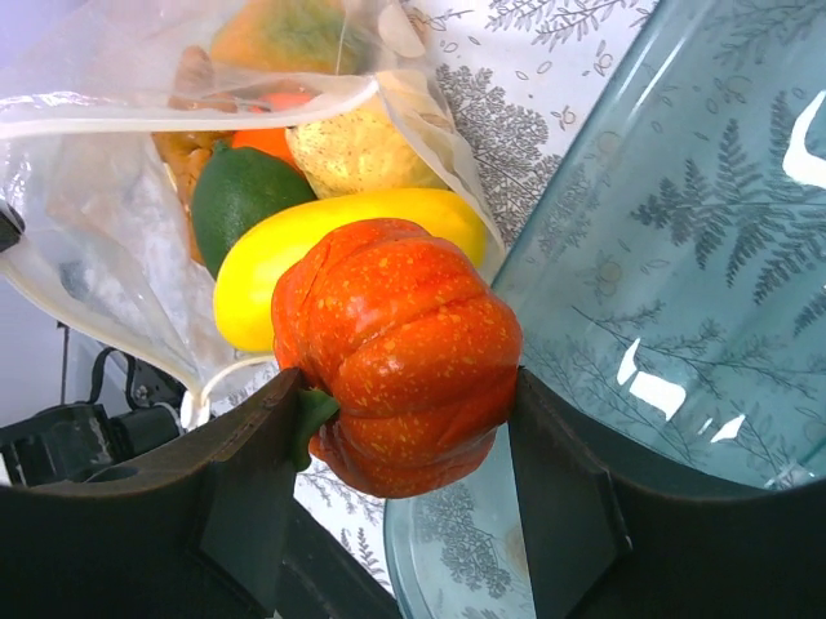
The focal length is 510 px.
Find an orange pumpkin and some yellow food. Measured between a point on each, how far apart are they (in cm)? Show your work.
Orange pumpkin: pixel (391, 325), depth: about 11.7 cm
Yellow food: pixel (349, 154), depth: about 22.1 cm
Gap in the image plane: about 7.6 cm
Depth gap = 22.1 - 11.7 = 10.4 cm
Straight-line distance = sqrt(gap in the image plane^2 + depth gap^2) = sqrt(7.6^2 + 10.4^2) = 12.9 cm
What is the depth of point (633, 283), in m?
0.237
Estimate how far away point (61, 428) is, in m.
0.406
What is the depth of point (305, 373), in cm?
13.7
